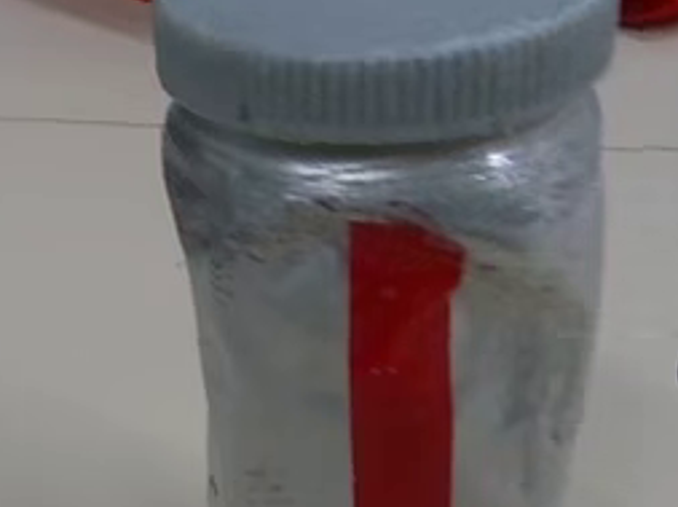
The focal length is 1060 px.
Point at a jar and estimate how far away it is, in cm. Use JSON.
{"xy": [389, 350], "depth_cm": 11.2}
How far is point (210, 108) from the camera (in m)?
0.11
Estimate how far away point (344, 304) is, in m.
0.11
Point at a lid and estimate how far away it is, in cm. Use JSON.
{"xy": [384, 22], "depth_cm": 10.3}
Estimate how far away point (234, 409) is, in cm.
12.7
